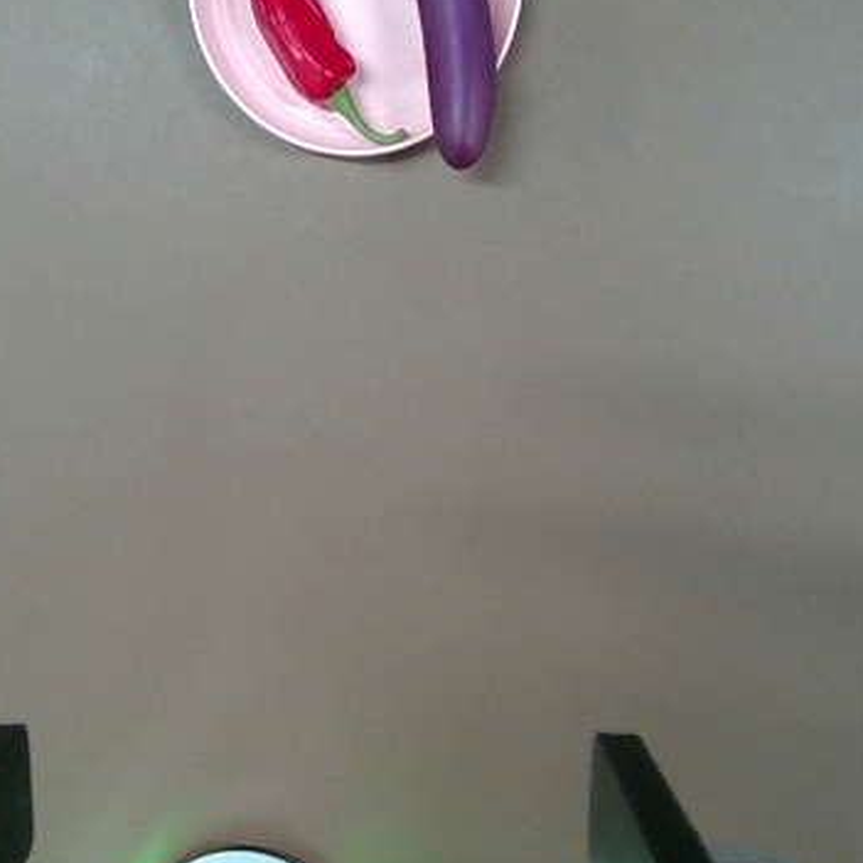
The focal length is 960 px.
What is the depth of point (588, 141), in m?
0.599
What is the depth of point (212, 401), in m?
0.648
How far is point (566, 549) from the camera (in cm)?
66.3
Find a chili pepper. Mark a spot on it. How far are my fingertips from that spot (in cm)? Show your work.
Where the fingertips would meet: pixel (311, 788), depth ~ 16.4 cm
Chili pepper: pixel (291, 13), depth ~ 55.1 cm
Ahead = object depth - fingertip depth = 55.1 - 16.4 = 38.7 cm
Right of the fingertips ~ -3.6 cm
Down from the fingertips ~ -30.3 cm
Straight-line distance = sqrt(ahead**2 + right**2 + down**2) = sqrt(38.7**2 + (-3.6)**2 + (-30.3)**2) = 49.3 cm
